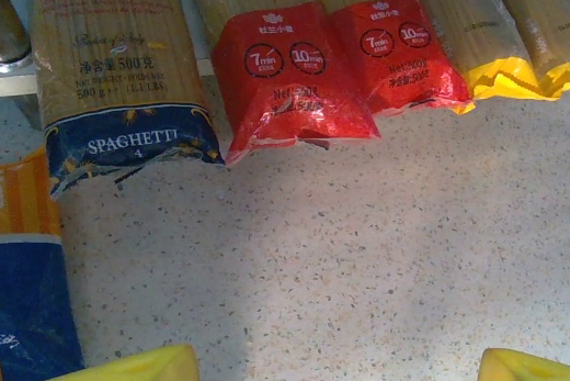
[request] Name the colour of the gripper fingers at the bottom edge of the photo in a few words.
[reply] Yellow
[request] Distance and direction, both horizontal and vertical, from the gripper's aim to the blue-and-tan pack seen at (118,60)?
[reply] Left by 10.9 centimeters; up by 4.5 centimeters.
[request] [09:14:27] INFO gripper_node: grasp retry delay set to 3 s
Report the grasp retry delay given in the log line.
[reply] 3 s
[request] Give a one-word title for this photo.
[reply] Packets
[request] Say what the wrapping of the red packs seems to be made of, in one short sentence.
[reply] The wrapping seems to be made of thin, shiny plastic.
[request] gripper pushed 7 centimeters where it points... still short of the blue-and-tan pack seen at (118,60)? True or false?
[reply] True.
